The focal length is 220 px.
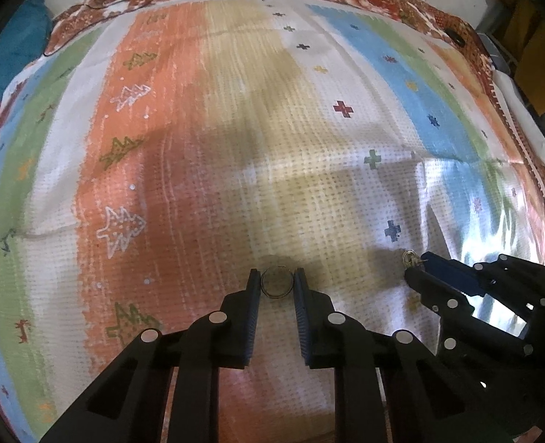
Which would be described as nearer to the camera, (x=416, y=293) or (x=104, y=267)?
(x=104, y=267)

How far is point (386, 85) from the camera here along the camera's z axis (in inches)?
7.96

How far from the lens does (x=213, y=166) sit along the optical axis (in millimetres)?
143

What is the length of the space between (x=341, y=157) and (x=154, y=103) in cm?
16.5

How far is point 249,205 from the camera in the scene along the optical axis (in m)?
0.141

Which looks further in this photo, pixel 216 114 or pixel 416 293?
pixel 216 114

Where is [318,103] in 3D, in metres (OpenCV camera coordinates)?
(0.039, -0.102, 0.171)

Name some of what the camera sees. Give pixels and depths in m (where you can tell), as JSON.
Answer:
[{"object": "round gold ring", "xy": [277, 283]}, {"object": "striped cloth", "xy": [207, 134], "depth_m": 0.151}]

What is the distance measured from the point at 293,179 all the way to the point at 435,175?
0.137 m

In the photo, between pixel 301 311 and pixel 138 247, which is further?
pixel 138 247

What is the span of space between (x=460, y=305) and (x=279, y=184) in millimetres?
138

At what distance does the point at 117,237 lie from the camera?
123 mm

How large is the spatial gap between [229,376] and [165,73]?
26.1 centimetres

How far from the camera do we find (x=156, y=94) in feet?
0.523

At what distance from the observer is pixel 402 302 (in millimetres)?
134

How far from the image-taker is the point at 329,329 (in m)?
0.073

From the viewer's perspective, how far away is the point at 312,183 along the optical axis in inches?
5.87

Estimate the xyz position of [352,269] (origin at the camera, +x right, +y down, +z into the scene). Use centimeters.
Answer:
(5.2, 3.1, 13.7)
